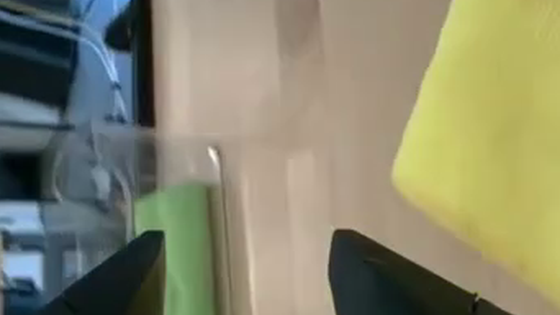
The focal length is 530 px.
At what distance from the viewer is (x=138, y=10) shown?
0.582m

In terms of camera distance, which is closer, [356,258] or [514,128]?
[356,258]

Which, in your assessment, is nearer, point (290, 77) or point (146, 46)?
point (290, 77)

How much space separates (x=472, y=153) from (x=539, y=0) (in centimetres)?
6.2

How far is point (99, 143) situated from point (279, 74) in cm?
15.4

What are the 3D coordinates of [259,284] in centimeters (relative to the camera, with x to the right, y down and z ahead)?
(-1.6, 8.9, 37.2)

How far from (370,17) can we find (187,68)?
0.803 ft

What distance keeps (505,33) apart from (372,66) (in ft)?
0.246

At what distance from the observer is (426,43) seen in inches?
10.38

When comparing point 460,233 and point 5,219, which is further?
point 5,219

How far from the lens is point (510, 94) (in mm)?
224

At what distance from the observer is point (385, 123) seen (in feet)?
0.927

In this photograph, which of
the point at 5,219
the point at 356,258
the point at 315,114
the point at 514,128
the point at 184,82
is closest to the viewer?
the point at 356,258

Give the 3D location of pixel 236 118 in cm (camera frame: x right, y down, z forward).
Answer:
(-3.5, -3.0, 41.4)

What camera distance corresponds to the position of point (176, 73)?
0.521m

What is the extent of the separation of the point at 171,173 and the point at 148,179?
0.021 meters

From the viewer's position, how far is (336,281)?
10.7 centimetres

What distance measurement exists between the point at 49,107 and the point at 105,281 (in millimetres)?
4156

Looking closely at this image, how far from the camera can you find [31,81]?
382.6 cm

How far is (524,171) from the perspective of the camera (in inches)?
8.49

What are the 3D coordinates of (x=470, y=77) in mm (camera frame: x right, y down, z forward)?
(77, -33, 234)

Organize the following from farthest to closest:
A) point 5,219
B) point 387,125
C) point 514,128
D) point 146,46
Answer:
point 5,219
point 146,46
point 387,125
point 514,128

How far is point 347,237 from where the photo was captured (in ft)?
0.351
